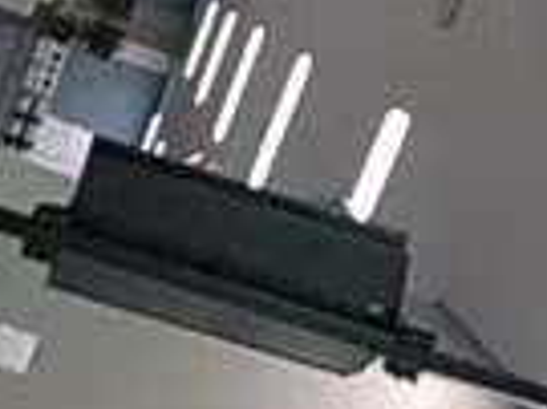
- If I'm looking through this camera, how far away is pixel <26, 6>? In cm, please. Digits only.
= 658
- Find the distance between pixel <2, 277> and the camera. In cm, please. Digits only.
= 240
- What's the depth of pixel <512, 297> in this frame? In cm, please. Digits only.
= 308
